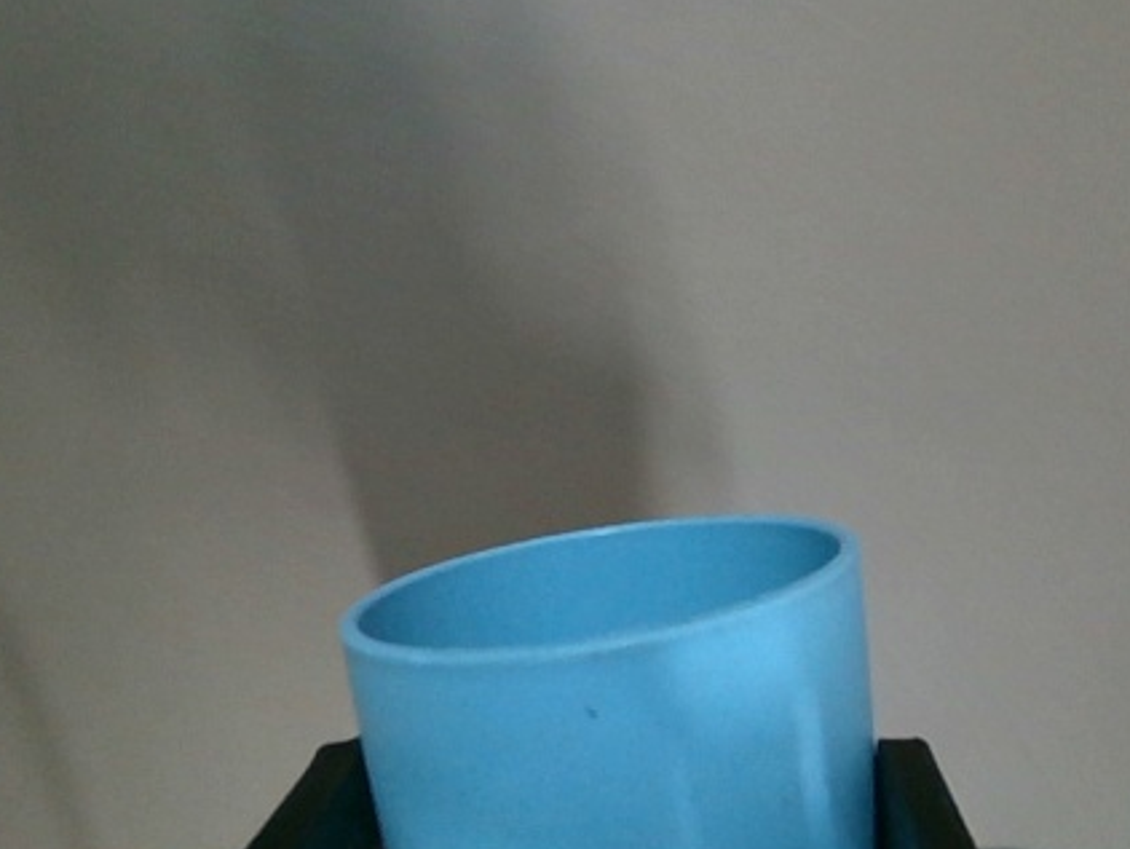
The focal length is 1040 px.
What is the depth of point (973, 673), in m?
0.273
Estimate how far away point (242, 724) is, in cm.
24.9
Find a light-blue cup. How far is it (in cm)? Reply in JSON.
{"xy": [617, 729], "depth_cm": 12.0}
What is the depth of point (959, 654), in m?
0.273
